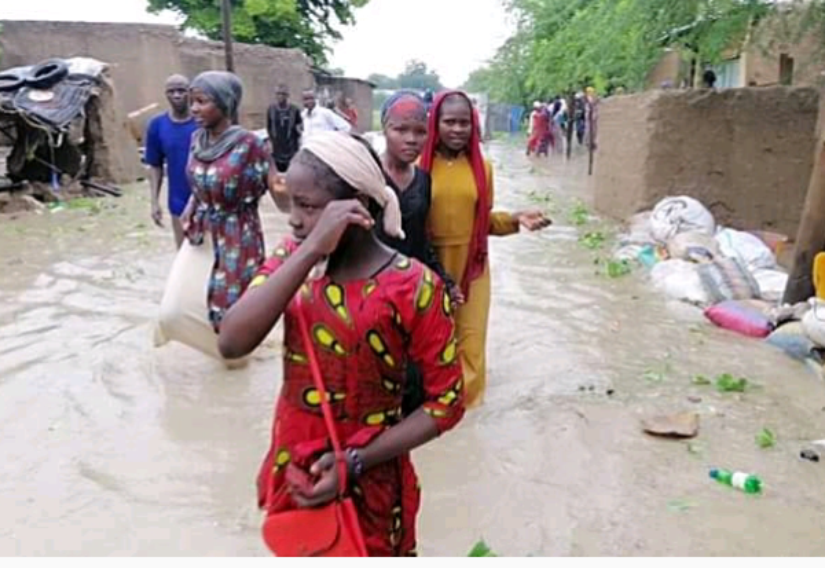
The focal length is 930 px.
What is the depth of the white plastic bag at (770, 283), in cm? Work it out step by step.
Edge pixels: (753, 276), (788, 276)
True size ≈ 26.5 cm
Size in the image = 788 - 753 = 35 px
Distance = focal length · true size / size in the image = 930 · 26.5 / 35 = 704.1 cm
